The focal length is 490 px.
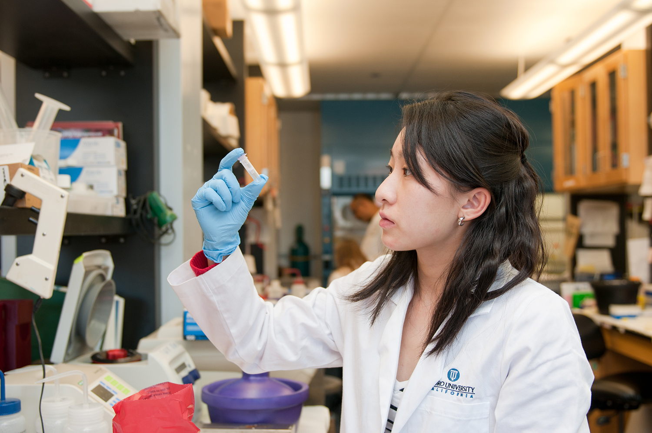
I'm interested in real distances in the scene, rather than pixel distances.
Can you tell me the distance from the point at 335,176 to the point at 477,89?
1.85m

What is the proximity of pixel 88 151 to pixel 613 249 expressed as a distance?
12.8 ft

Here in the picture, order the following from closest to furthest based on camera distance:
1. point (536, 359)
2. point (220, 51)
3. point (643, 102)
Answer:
point (536, 359), point (220, 51), point (643, 102)

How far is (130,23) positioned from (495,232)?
3.70ft

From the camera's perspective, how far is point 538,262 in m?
1.08

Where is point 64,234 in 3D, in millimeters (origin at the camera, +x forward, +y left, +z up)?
(1071, 571, -39)

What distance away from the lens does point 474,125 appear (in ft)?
3.30

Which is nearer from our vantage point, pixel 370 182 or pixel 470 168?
pixel 470 168

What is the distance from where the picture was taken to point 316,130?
21.1 feet

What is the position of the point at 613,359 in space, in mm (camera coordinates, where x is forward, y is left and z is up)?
(3053, -1791, -893)

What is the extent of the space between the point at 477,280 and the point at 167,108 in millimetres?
1235

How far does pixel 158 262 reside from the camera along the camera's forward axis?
5.66ft

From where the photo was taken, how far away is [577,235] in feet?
12.8

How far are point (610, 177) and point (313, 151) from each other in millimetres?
3824

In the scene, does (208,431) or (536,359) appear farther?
(208,431)

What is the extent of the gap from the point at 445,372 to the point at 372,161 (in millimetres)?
4557

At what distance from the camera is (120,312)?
162 centimetres

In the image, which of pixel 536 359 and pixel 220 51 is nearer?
pixel 536 359

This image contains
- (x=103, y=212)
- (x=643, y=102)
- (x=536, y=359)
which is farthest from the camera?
(x=643, y=102)

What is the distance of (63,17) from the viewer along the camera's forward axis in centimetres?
121

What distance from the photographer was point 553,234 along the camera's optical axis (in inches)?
202

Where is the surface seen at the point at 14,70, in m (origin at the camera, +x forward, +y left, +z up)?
(1.67, 1.06, 0.50)

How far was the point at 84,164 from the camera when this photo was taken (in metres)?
1.52
